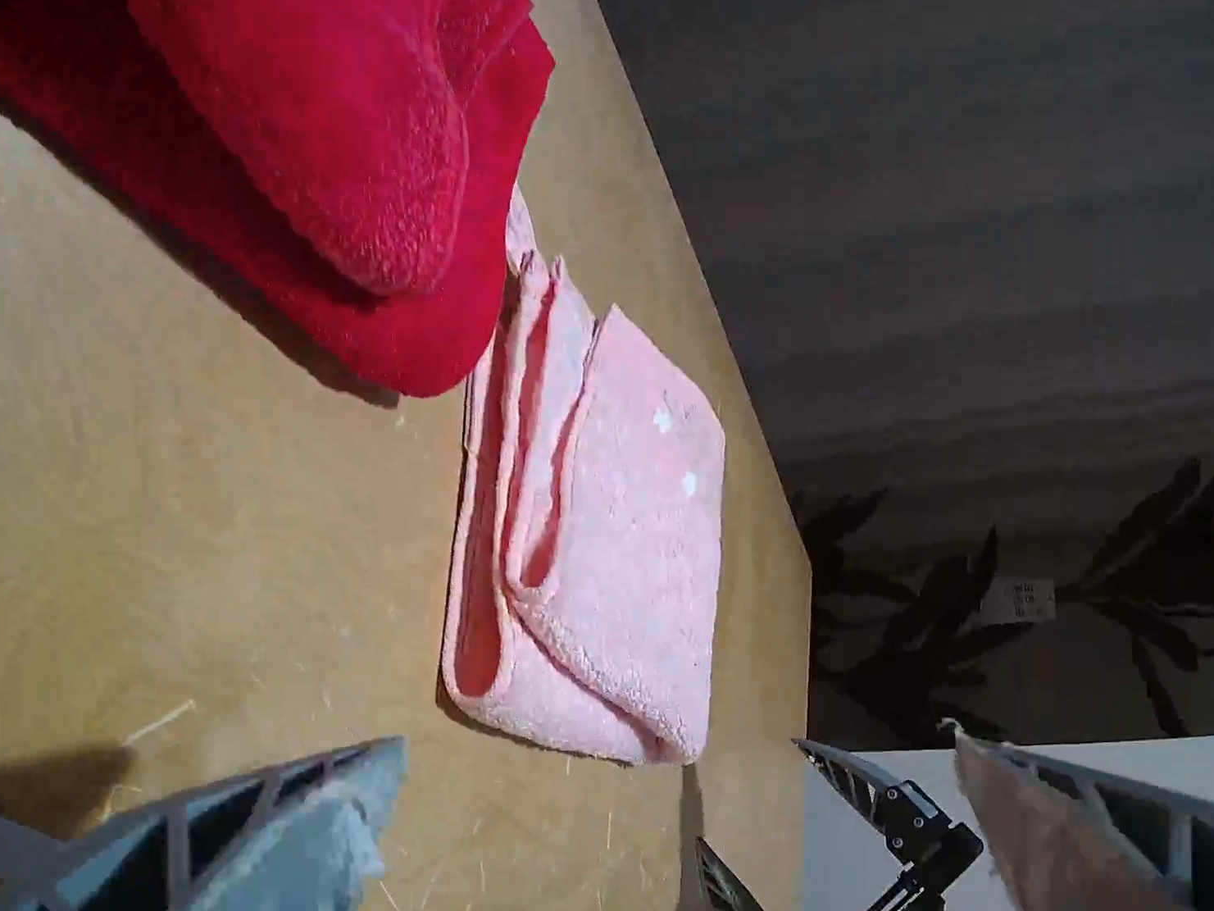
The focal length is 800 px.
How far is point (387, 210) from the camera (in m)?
0.17
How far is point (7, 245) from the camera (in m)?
0.14
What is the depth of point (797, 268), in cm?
118.4
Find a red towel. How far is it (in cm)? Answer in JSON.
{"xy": [229, 6], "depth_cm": 12.6}
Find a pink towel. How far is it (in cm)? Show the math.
Pixel: (617, 565)
Endpoints: (567, 751), (616, 308)
Span in pixels = sqrt((616 - 567)^2 + (751 - 308)^2) = 446 px
True span ≈ 20.1 cm
Depth = focal length * true span / span in pixels = 800 * 20.1 / 446 = 36.1 cm
